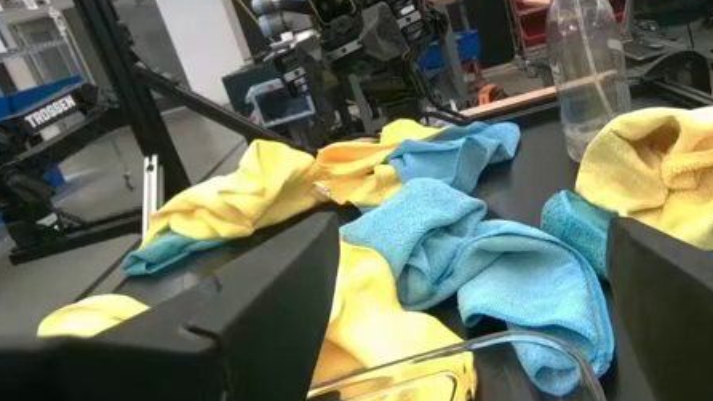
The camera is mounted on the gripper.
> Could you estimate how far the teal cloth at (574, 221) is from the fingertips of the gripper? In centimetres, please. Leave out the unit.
31.4
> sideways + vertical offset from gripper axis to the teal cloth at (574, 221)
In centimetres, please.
10.2 to the right; 14.2 down
